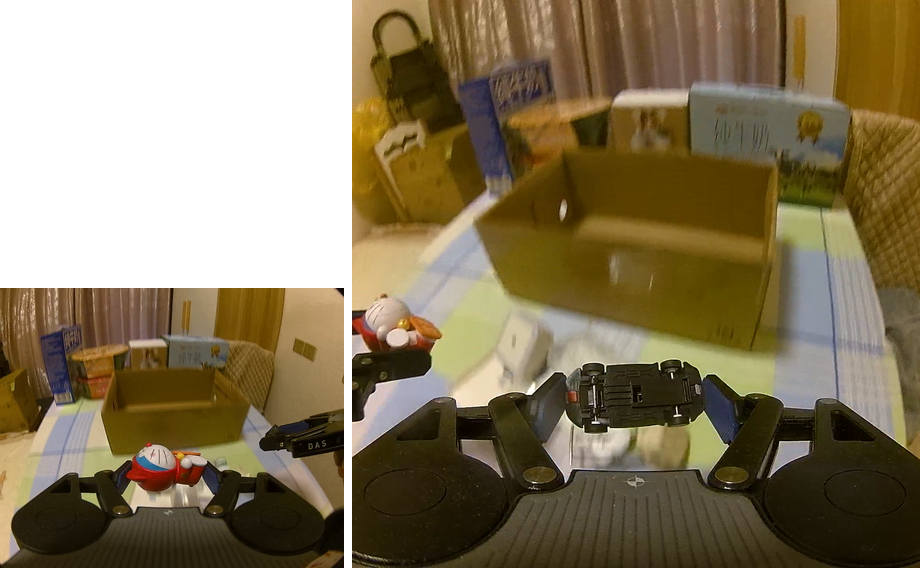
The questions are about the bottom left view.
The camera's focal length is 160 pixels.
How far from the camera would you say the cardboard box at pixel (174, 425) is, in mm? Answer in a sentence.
The estimated depth of the cardboard box at pixel (174, 425) from the camera is 334 millimeters.

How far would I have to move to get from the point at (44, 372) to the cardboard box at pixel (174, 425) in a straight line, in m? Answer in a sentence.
As the crow flies, the point at (44, 372) to the cardboard box at pixel (174, 425) is 1.653 meters.

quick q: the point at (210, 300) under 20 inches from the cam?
Nope

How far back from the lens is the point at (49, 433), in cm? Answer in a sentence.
The camera is separated from the point at (49, 433) by 40.6 centimeters.

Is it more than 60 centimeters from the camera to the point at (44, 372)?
Yep

